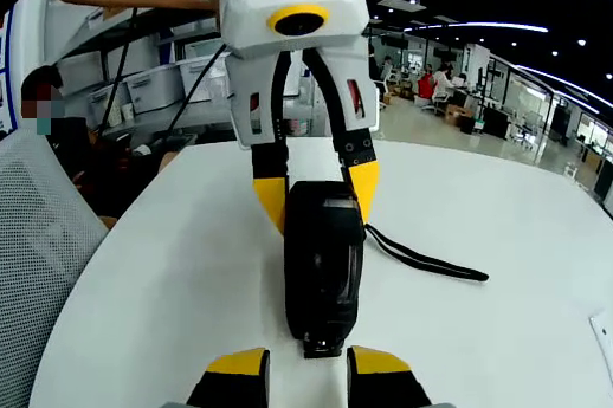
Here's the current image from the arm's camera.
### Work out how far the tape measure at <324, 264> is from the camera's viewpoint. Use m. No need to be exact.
Approx. 0.13 m.

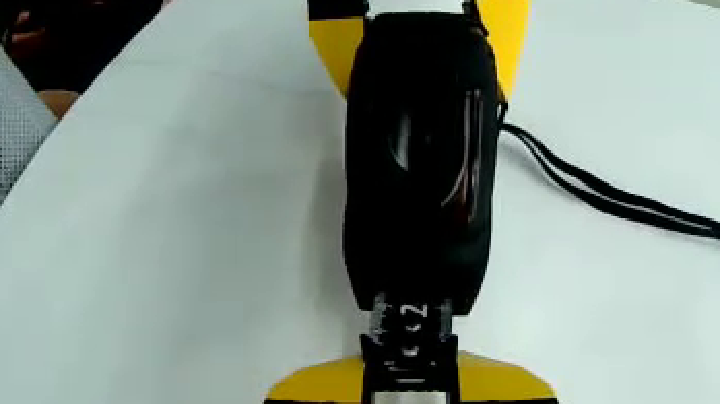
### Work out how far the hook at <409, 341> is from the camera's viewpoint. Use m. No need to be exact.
Approx. 0.11 m.

